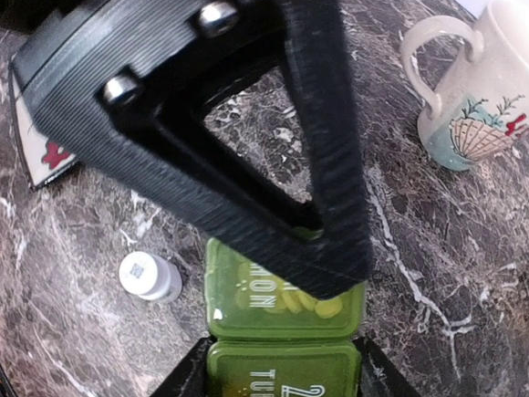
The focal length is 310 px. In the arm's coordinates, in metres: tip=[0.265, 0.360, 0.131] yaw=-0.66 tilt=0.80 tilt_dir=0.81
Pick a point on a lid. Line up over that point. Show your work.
Lid: pixel (268, 376)
Going straight down, the gripper lands at: (284, 352)
Error right in the picture ~ -0.006 m
Error up in the picture ~ -0.004 m
Picture right, in the arm's axes = (cos(yaw), sin(yaw)) = (cos(-0.66), sin(-0.66)) = (0.790, -0.613)
Picture up, in the arm's axes = (-sin(yaw), cos(yaw)) = (0.613, 0.790)
Move = error right * picture right + error up * picture up = -0.006 * (0.790, -0.613) + (-0.004) * (0.613, 0.790) = (-0.007, 0.001) m
Target = tip + move = (0.265, 0.360) + (-0.007, 0.001) = (0.258, 0.361) m
Length of the move = sqrt((-0.007)**2 + 0.001**2) = 0.007 m
Already lined up (within 0.02 m)? 0.007 < 0.02, so yes
